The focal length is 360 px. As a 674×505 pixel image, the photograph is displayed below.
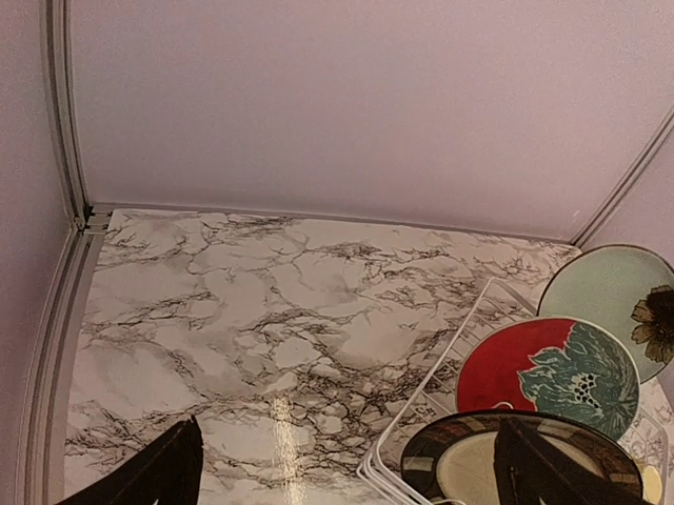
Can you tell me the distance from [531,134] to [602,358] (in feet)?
1.474

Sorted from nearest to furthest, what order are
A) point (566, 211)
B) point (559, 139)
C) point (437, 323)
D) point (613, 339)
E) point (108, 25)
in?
point (613, 339)
point (108, 25)
point (437, 323)
point (559, 139)
point (566, 211)

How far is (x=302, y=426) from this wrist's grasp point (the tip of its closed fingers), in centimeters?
29.5

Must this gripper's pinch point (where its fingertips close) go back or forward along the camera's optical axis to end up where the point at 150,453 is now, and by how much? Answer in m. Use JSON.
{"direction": "back", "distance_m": 0.023}

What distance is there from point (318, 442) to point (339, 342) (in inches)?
5.31

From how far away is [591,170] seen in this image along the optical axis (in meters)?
0.681

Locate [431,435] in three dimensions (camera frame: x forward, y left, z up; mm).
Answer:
(261, -72, -144)

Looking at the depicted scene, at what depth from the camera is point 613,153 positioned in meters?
0.651

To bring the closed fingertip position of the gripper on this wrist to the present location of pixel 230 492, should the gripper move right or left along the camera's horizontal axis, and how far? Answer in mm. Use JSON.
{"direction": "left", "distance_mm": 111}

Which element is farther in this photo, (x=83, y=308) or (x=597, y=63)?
(x=597, y=63)

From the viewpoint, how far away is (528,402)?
0.345 m

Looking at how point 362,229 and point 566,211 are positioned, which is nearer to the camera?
point 362,229

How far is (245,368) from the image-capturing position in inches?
15.00

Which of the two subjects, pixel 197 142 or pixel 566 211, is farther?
pixel 566 211

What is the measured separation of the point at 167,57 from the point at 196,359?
368 mm

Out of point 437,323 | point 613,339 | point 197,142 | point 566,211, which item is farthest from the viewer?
point 566,211

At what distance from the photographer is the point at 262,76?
1.354 feet

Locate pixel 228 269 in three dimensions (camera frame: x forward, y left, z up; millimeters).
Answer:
(466, 157, -14)

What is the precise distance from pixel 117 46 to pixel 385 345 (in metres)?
0.523

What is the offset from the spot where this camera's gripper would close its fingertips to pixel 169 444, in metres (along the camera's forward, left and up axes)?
(-0.017, 0.046, 0.005)

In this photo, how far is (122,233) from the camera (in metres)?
0.448

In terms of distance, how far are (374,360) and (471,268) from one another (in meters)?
0.297

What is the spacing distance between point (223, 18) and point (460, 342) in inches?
21.46

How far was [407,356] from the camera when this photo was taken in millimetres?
459

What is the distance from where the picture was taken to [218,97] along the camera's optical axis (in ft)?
1.375

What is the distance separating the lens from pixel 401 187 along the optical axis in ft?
2.008

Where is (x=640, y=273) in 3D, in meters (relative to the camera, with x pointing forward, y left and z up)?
(0.303, -0.335, -0.015)
